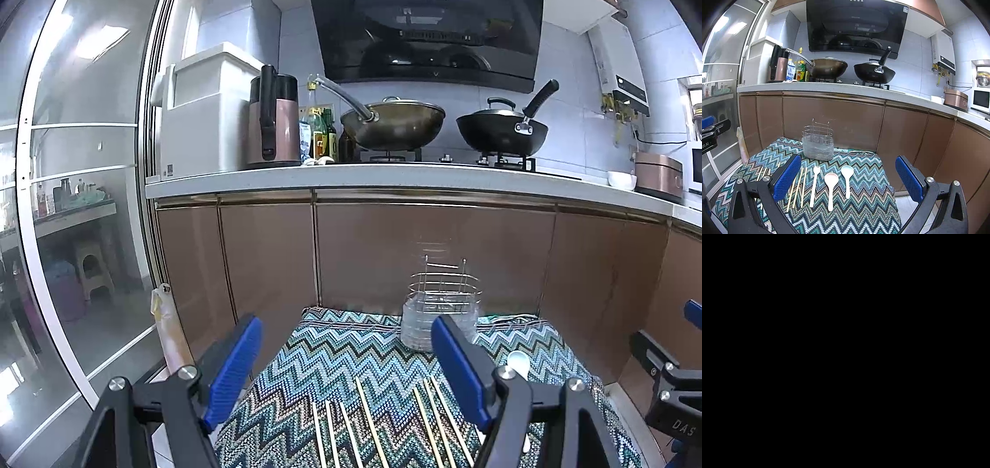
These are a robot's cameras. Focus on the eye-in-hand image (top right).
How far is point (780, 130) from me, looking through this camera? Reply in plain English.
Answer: It's about 24 inches away.
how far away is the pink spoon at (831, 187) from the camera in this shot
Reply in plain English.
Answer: Estimated at 13 inches.
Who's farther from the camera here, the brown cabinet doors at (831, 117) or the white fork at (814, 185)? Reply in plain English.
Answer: The brown cabinet doors is more distant.
